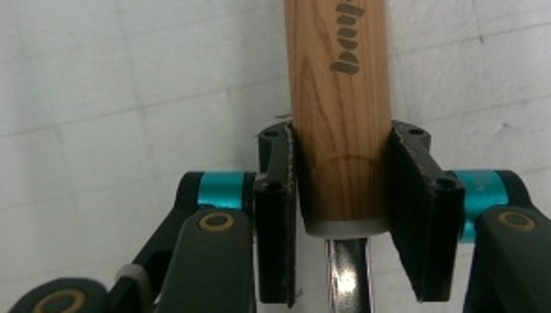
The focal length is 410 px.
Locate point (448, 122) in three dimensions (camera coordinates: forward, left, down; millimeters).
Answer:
(109, -48, -9)

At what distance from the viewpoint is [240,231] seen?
0.203 ft

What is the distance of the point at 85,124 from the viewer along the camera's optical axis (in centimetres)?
11.4

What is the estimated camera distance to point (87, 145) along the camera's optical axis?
114mm

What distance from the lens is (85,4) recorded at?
0.363 ft

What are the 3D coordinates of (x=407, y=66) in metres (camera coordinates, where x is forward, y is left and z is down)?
(0.109, -0.036, -0.025)

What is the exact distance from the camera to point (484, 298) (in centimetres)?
6.4

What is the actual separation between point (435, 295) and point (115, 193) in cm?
8.6

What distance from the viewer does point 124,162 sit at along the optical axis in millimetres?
114

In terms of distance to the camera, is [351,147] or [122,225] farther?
[122,225]

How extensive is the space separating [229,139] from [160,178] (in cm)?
2.2

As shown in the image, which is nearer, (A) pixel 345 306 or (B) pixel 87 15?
(A) pixel 345 306

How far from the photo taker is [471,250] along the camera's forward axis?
10.1 cm

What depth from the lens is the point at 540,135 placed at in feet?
0.357

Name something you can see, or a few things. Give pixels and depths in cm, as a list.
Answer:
- handle (336, 57): 7.9 cm

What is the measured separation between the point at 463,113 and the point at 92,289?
0.098 metres

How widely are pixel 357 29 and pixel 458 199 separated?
0.038 meters
